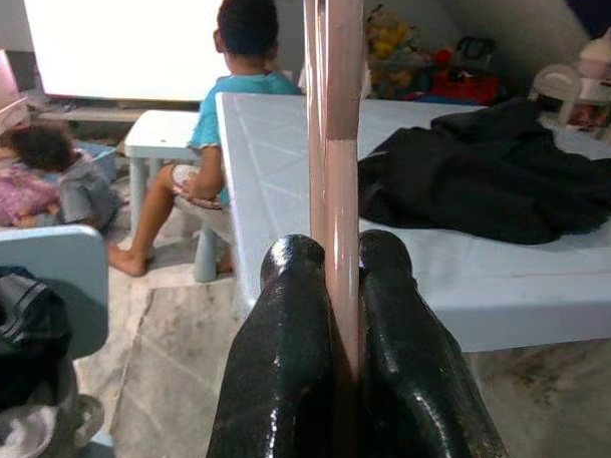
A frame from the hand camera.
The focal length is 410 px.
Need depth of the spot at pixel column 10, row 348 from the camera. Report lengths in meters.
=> Roughly 0.288 m.
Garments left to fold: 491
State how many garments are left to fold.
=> There are 491 garments left to fold.
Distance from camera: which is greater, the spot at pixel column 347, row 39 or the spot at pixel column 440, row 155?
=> The spot at pixel column 440, row 155 is the more distant one.
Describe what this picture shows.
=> Two black gripper fingers point toward a pale table with a dark cloth on it, while two children sit in the cluttered room beyond.
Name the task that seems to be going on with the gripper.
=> Possibly handling the dark cloth
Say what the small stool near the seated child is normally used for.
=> Sitting on
